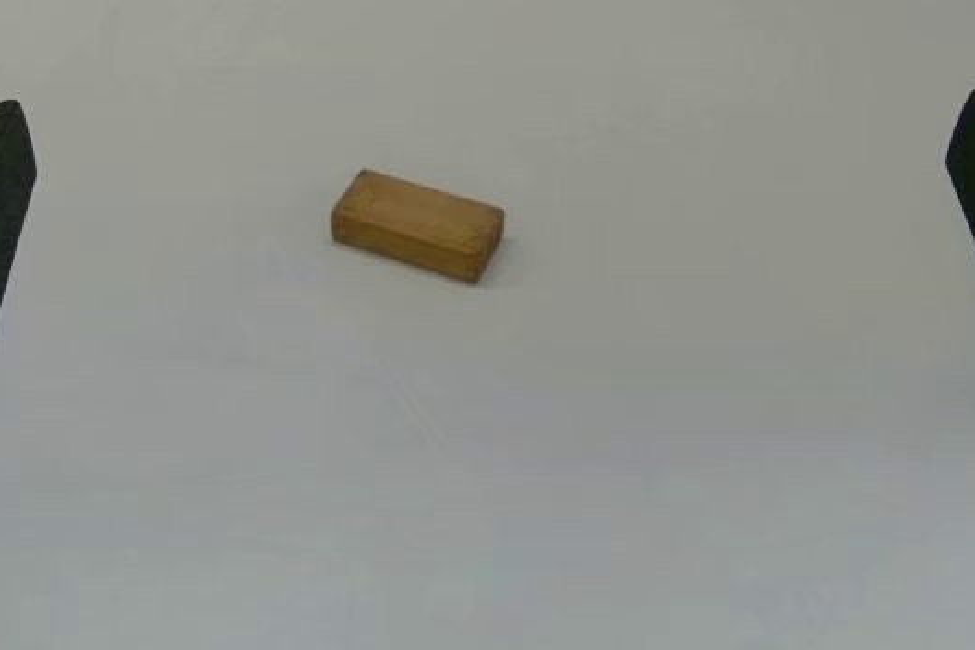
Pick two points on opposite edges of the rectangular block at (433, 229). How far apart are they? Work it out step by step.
Real span ~ 6.2 cm
Opposite edges: (339, 199), (497, 250)
Span in the image = sqrt((497 - 339)**2 + (250 - 199)**2) = 166 px
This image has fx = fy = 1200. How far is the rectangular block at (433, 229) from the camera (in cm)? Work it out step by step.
Depth = focal length * real span / span in the image = 1200 * 6.2 / 166 = 44.8 cm
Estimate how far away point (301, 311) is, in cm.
42.4
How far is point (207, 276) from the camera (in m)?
0.438
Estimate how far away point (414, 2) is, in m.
0.586
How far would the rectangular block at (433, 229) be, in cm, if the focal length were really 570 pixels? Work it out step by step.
Depth = focal length * real span / span in the image = 570 * 6.2 / 166 = 21.3 cm
